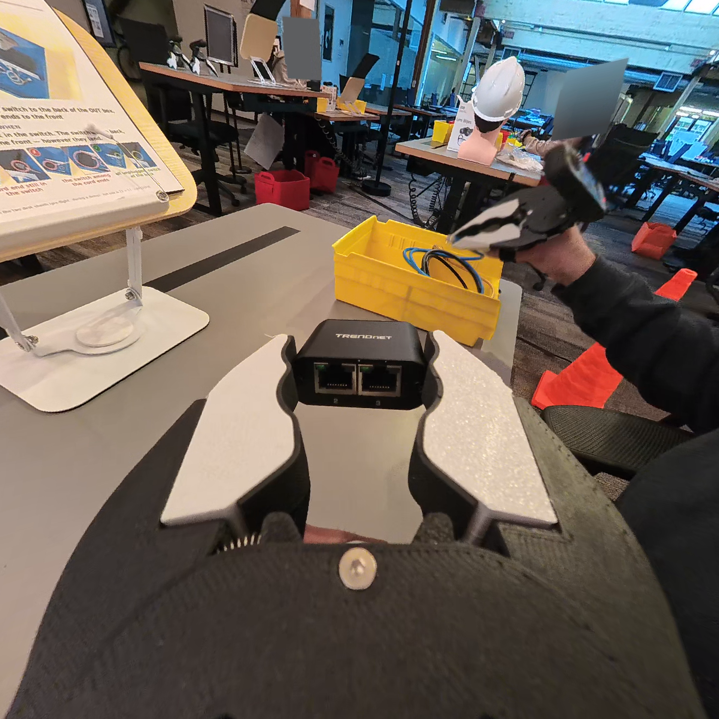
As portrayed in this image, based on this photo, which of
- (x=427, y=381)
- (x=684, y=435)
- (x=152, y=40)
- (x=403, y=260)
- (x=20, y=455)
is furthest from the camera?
(x=152, y=40)

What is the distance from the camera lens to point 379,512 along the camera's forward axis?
11.94 inches

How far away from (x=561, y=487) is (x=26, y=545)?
380 millimetres

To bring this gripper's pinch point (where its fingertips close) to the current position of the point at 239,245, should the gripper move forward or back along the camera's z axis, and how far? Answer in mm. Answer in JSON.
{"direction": "forward", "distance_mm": 532}

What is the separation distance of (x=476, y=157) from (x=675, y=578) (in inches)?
71.54

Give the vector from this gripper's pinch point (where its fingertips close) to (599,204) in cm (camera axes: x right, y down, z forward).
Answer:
(29.4, -18.0, 22.8)

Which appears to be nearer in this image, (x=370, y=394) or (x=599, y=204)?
(x=370, y=394)

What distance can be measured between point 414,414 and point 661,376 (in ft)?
1.062

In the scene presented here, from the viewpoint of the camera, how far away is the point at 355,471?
33.0 cm

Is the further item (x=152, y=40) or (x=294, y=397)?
(x=152, y=40)

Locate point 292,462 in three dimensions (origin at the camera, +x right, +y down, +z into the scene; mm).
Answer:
(-16, 24, 71)

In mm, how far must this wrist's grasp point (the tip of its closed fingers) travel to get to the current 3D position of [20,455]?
376

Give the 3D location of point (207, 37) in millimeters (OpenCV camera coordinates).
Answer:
(-1238, -2627, 2459)

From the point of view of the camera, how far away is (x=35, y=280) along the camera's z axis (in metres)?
0.485

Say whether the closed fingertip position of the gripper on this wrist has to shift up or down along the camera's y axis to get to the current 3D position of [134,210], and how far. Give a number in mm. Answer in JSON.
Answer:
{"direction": "up", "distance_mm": 154}

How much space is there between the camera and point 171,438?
0.077 m

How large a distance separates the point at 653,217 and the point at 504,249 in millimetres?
6415

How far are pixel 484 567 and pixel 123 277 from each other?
66.5cm

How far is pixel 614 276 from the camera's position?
41.8 centimetres

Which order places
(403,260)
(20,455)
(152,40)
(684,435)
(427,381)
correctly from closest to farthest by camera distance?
1. (427,381)
2. (20,455)
3. (684,435)
4. (403,260)
5. (152,40)

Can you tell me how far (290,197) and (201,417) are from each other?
302.7cm

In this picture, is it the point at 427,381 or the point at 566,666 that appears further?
the point at 427,381

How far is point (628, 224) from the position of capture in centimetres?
448.9

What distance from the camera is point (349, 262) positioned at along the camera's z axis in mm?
501

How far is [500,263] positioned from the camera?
23.19 inches

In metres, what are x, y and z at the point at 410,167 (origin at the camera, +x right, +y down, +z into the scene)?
(0.306, -1.136, 1.790)

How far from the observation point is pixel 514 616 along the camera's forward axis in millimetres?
44
